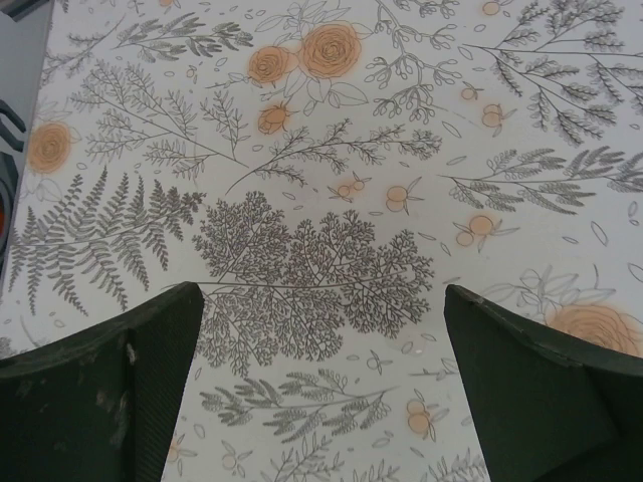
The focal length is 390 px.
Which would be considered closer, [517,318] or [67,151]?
[517,318]

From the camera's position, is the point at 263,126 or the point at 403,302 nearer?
the point at 403,302

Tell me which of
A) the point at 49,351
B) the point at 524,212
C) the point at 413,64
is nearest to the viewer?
the point at 49,351

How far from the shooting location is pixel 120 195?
0.267 meters

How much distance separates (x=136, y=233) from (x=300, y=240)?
0.114 meters

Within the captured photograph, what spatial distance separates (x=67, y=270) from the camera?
0.267 meters

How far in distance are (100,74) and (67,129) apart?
0.047 metres

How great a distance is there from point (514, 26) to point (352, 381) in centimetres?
22.0

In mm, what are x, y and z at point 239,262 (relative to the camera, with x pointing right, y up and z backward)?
(-47, -13, -238)

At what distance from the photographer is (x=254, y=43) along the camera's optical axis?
0.861ft

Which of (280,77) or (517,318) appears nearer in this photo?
(517,318)

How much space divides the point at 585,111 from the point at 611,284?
0.091 metres

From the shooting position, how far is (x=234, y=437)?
22.1 centimetres

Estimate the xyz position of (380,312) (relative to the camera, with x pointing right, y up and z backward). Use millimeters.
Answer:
(34, -38, -213)

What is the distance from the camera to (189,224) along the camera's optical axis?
0.821ft

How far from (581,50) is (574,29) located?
1.3 cm

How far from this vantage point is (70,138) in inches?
11.27

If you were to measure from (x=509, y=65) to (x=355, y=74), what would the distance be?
8.8 cm

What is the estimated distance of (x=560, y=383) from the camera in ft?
0.245

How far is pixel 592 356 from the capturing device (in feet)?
0.245

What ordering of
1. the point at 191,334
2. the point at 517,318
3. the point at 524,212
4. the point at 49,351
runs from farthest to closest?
the point at 524,212 → the point at 191,334 → the point at 517,318 → the point at 49,351

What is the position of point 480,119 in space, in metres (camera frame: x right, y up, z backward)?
(0.091, 0.068, -0.218)

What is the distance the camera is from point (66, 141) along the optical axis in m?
0.286
